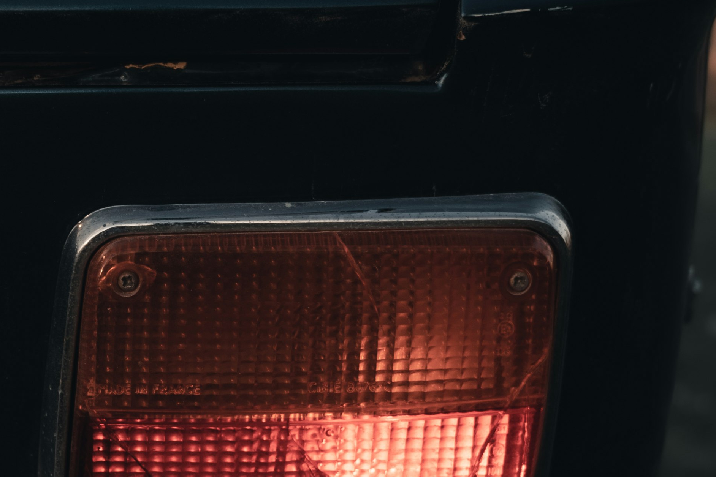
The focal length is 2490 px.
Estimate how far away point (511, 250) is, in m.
0.955
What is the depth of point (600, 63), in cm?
96.0
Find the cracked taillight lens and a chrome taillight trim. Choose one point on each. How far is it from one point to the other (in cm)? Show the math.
Cracked taillight lens: pixel (306, 430), depth ~ 96.1 cm
Chrome taillight trim: pixel (279, 220), depth ~ 93.8 cm
Gap across the image ~ 8.0 cm
Depth gap = 96.1 - 93.8 = 2.3 cm
Total distance = sqrt(gap across the image**2 + depth gap**2) = sqrt(8.0**2 + 2.3**2) = 8.3 cm
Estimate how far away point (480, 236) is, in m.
0.950
